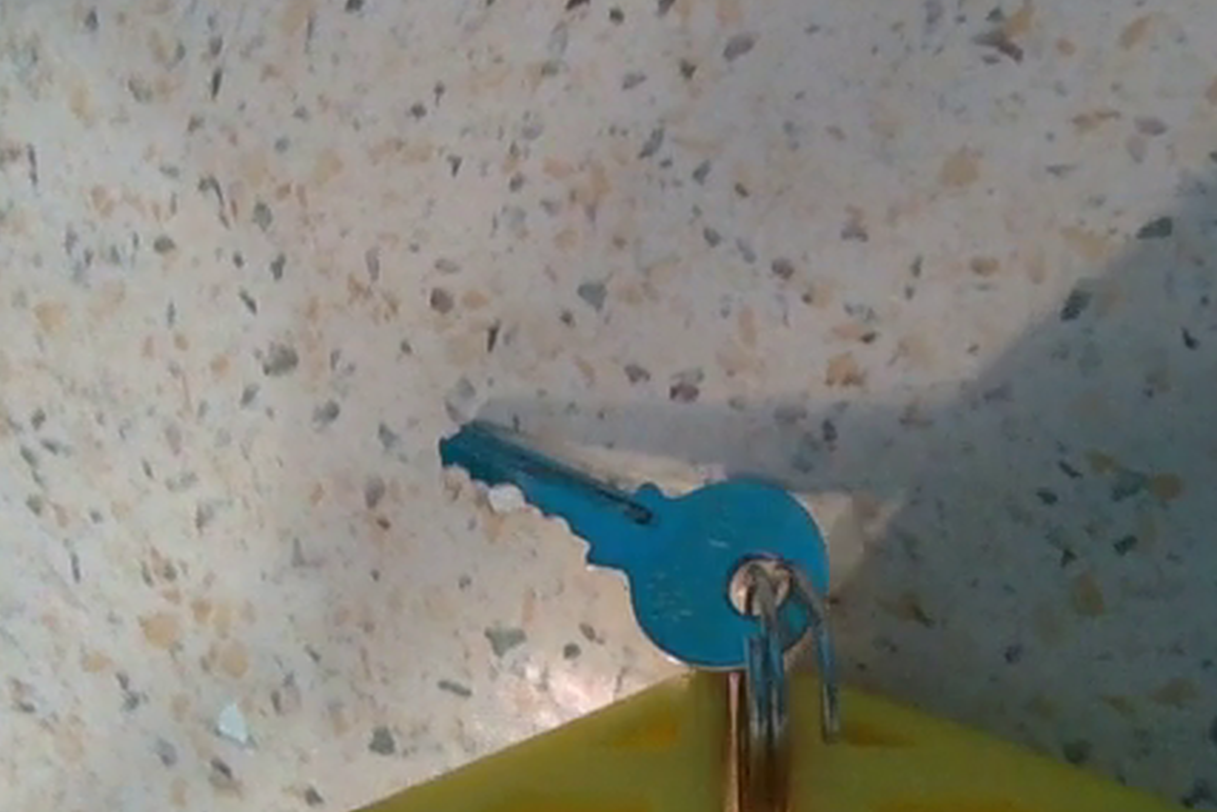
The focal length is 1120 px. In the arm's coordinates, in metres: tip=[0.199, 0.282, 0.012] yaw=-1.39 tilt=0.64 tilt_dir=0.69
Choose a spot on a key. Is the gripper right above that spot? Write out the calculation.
Key: pixel (654, 551)
Where the gripper would land: (768, 725)
Gap right in the image ≈ -0.008 m
Gap up in the image ≈ 0.015 m
Image right, in the arm's axes = (cos(yaw), sin(yaw)) = (cos(-1.39), sin(-1.39)) = (0.180, -0.984)
Image up, in the arm's axes = (-sin(yaw), cos(yaw)) = (0.984, 0.180)
Move = gap right · image right + gap up · image up = -0.008 · (0.180, -0.984) + 0.015 · (0.984, 0.180) = (0.013, 0.011) m
Target = tip + move = (0.199, 0.282) + (0.013, 0.011) = (0.212, 0.293) m
Distance to move = √(0.013² + 0.011²) = 0.017 m
Lined up (within 0.02 m)? 0.017 < 0.02, so yes
